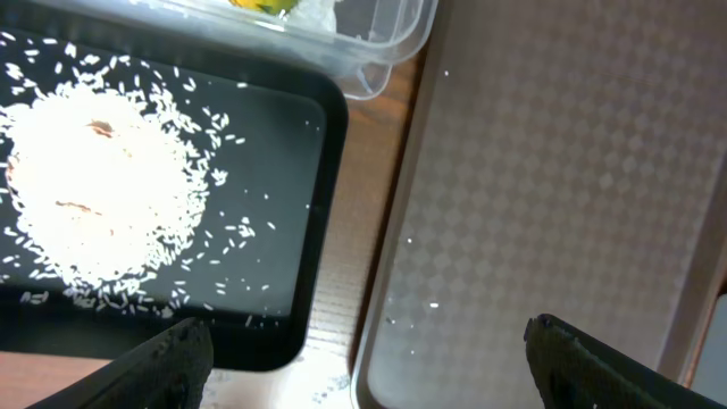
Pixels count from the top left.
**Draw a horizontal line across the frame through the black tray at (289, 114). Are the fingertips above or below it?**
below

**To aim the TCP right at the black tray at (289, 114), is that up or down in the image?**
up

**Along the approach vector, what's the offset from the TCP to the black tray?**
18.0 cm

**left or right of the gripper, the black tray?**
left

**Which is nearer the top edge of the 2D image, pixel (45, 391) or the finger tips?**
the finger tips

